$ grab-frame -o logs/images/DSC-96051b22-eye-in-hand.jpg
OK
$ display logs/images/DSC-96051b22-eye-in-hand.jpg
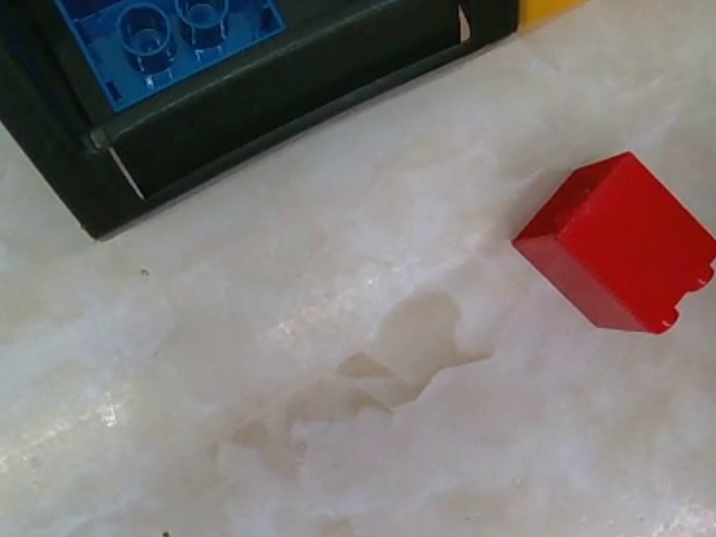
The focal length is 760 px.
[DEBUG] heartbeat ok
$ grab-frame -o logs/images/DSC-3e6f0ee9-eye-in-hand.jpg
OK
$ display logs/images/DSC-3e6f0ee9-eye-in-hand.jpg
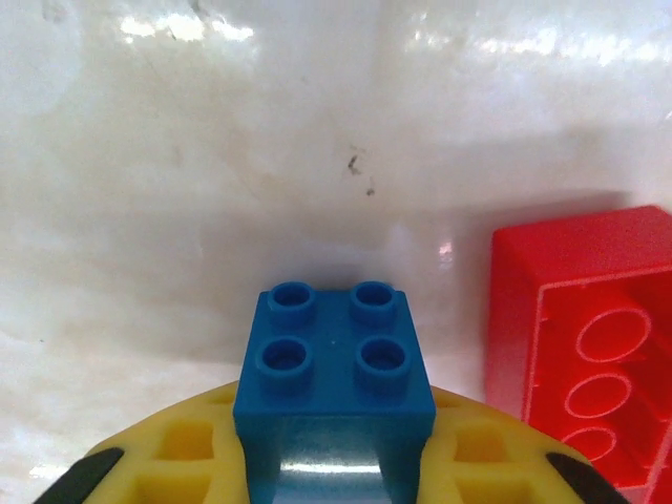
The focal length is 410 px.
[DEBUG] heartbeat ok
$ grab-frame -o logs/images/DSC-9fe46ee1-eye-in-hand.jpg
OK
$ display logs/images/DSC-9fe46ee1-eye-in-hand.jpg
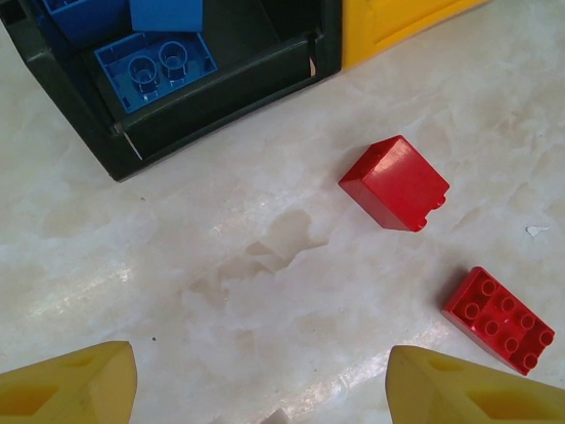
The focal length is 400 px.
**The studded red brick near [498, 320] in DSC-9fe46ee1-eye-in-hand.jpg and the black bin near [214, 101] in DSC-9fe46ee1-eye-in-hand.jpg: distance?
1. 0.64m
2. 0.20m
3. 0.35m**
2

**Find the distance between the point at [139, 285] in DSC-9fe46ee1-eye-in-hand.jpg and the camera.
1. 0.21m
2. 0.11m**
1

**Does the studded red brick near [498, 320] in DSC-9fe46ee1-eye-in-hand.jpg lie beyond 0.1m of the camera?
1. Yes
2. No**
1

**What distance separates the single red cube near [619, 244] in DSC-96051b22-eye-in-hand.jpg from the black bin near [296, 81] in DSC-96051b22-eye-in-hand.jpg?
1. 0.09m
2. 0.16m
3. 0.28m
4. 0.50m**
1

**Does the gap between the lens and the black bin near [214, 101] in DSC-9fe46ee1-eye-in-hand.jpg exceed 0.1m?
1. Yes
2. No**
1

